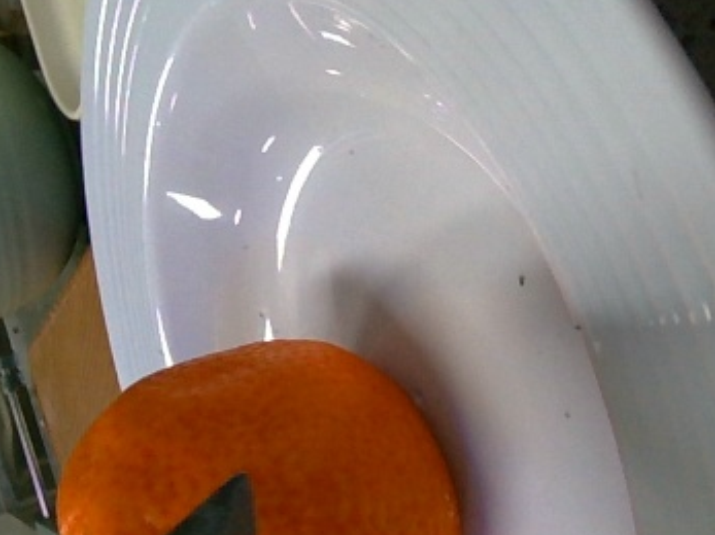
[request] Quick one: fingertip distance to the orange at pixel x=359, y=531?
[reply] about 4.2 centimetres
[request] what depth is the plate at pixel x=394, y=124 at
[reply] about 14.0 centimetres
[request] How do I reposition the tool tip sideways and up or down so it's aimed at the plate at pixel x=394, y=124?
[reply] left 1.6 centimetres, up 2.7 centimetres
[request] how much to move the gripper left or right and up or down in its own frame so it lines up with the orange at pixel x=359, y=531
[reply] left 2.1 centimetres, down 2.9 centimetres
